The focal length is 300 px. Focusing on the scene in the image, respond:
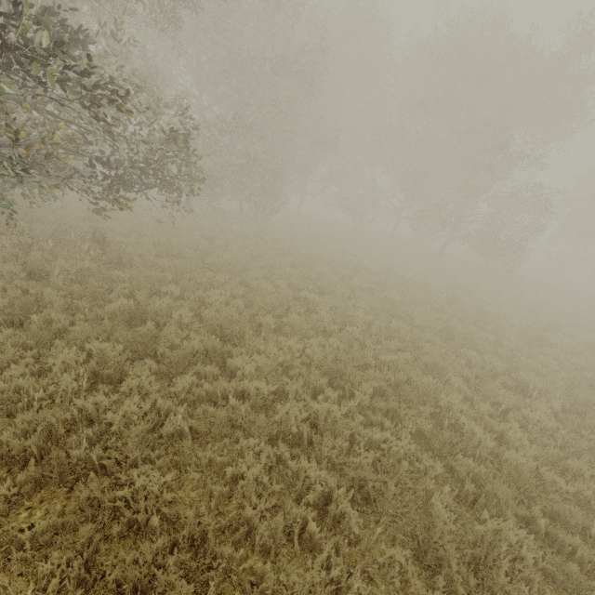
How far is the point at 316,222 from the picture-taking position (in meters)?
28.9

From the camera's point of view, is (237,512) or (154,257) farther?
(154,257)

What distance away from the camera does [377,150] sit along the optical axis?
25203 mm

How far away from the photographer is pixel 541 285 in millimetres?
19469

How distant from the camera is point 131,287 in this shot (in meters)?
8.03

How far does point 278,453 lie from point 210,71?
19206mm

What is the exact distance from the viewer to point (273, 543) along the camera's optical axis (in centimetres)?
344

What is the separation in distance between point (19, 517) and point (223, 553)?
7.53 ft

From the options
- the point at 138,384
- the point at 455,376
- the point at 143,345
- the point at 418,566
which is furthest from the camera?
the point at 455,376

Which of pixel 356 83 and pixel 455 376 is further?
pixel 356 83

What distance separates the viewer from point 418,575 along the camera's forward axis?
349 centimetres

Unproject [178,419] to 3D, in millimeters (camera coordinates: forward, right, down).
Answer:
(4445, -1771, 1827)

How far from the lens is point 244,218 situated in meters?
22.0

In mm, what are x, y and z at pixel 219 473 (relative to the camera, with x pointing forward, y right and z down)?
(4152, -1084, 2459)

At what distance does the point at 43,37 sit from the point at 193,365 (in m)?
5.23

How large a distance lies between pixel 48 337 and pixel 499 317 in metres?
15.4

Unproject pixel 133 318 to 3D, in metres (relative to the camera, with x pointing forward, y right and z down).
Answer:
(6.89, -3.80, 0.48)

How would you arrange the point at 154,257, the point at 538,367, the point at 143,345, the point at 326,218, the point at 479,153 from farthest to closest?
the point at 326,218
the point at 479,153
the point at 154,257
the point at 538,367
the point at 143,345

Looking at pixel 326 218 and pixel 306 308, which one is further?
pixel 326 218

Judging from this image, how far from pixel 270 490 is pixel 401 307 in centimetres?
841

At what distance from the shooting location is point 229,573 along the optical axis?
3.12 metres

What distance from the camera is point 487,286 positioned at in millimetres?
15992

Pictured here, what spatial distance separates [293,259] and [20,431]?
1129 centimetres
